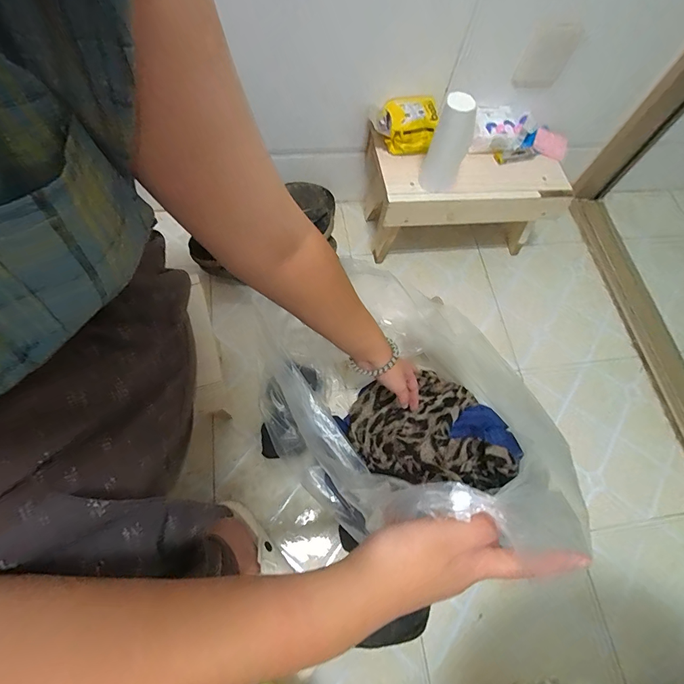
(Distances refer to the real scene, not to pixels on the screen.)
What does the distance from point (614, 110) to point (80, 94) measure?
3.502ft

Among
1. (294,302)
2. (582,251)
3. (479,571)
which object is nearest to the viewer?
(479,571)

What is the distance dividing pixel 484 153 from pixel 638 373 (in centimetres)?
53.8

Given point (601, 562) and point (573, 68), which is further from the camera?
point (573, 68)

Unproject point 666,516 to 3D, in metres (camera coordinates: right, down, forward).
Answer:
(0.573, 0.308, 0.684)

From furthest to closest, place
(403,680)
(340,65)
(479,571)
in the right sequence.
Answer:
(340,65)
(403,680)
(479,571)

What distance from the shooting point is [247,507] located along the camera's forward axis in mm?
619

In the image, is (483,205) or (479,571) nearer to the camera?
(479,571)

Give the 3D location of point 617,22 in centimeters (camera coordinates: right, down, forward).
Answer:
(57.4, -66.6, 80.8)

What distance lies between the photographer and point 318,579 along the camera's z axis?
215mm

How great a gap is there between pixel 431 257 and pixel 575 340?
0.348 metres

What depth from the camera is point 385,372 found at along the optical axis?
536mm

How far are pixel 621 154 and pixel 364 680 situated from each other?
1119 millimetres

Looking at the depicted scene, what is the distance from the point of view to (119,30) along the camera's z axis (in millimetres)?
160

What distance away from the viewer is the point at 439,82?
2.231 ft

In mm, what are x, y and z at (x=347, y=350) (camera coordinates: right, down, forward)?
(7, 11, 508)

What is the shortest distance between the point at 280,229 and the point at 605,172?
0.953m

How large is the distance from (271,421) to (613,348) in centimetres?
71.0

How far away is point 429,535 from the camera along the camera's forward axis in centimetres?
24.0

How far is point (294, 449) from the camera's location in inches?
22.36

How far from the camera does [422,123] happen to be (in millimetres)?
667

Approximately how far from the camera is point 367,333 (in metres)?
0.486
